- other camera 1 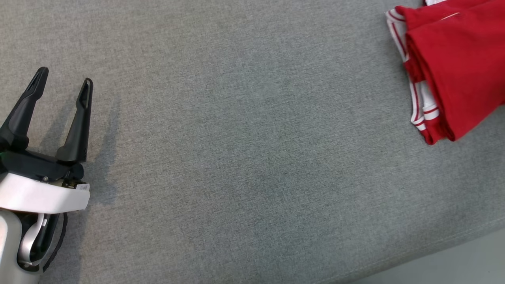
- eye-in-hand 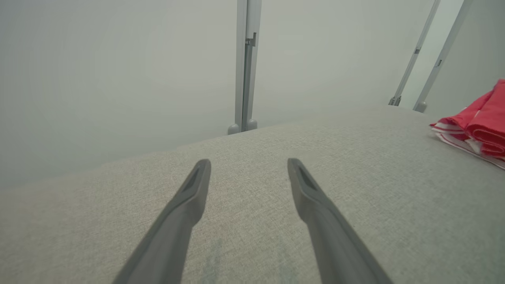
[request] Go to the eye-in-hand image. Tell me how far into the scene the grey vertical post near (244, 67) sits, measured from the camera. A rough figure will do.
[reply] 576 millimeters
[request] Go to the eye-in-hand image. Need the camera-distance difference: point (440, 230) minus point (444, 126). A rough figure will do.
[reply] -149 millimeters
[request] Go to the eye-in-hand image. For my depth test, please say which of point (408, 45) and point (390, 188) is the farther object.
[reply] Point (408, 45)
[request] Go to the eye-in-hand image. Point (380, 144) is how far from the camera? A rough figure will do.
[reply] 301 millimeters
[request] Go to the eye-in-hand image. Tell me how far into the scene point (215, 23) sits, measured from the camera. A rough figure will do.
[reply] 464 millimeters
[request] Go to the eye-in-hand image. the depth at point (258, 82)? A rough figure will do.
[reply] 622 millimeters
